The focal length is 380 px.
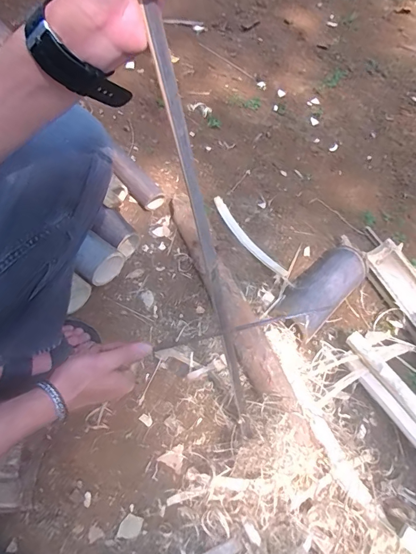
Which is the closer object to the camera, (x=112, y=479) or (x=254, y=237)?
(x=112, y=479)

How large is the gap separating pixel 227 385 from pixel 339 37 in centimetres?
137.9

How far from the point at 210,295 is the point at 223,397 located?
0.688 feet

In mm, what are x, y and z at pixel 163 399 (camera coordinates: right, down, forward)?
(-79, 218, 685)

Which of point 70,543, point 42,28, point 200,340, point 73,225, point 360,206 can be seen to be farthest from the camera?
point 360,206

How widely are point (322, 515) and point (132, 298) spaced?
0.502 m

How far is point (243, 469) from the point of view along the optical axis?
59.6 cm

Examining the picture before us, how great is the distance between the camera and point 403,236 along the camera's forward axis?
956mm

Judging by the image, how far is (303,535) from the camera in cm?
55.3

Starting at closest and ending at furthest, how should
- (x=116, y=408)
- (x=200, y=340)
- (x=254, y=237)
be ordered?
(x=116, y=408) → (x=200, y=340) → (x=254, y=237)

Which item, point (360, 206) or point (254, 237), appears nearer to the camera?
point (254, 237)

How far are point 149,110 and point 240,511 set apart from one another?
997mm

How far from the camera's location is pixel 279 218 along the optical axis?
3.088ft

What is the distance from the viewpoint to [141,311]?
0.771 meters

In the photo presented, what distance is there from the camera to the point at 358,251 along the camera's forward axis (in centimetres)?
85.4

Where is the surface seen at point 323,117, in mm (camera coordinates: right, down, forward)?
(357, -494, 1185)

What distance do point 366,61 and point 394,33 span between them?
24.0cm

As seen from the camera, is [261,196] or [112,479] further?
[261,196]

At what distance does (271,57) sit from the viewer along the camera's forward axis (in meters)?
1.332

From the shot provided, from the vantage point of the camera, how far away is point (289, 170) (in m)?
1.043

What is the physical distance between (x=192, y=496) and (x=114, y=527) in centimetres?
12.3

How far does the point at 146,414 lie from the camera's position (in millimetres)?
667

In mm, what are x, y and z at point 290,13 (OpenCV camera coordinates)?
(319, -1020, 1481)
